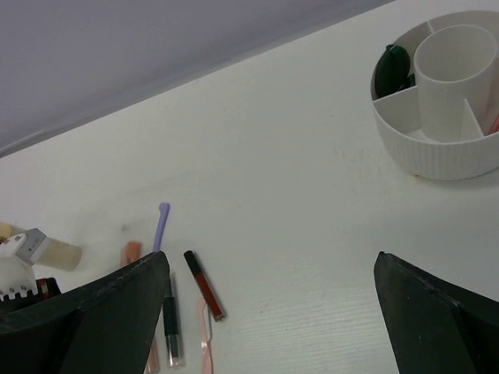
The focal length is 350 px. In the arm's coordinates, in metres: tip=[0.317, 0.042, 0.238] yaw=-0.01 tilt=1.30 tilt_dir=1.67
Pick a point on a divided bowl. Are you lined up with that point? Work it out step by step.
Divided bowl: at (457, 155)
Spot straight below the gripper: (366, 320)
Gap right in the picture: about 0.106 m
Gap up in the picture: about 0.124 m
Picture right, in the arm's axes = (cos(yaw), sin(yaw)) = (cos(-0.01), sin(-0.01)) = (1.000, -0.010)
Picture up, in the arm's axes = (-sin(yaw), cos(yaw)) = (0.010, 1.000)
Move = gap right * picture right + gap up * picture up = 0.106 * (1.000, -0.010) + 0.124 * (0.010, 1.000) = (0.107, 0.123) m
Target = tip + move = (0.317, 0.042) + (0.107, 0.123) = (0.424, 0.165) m
Distance to move = sqrt(0.107^2 + 0.123^2) = 0.163 m
Lined up (within 0.02 m)? 0.163 >= 0.02, so no
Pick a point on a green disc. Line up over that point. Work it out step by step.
Green disc: at (394, 69)
Spot straight below the gripper: (366, 320)
Gap right in the picture: about 0.069 m
Gap up in the picture: about 0.231 m
Picture right, in the arm's axes = (cos(yaw), sin(yaw)) = (cos(-0.01), sin(-0.01)) = (1.000, -0.010)
Picture up, in the arm's axes = (-sin(yaw), cos(yaw)) = (0.010, 1.000)
Move = gap right * picture right + gap up * picture up = 0.069 * (1.000, -0.010) + 0.231 * (0.010, 1.000) = (0.071, 0.230) m
Target = tip + move = (0.317, 0.042) + (0.071, 0.230) = (0.388, 0.272) m
Distance to move = sqrt(0.071^2 + 0.230^2) = 0.241 m
Already lined up (within 0.02 m)? 0.241 >= 0.02, so no
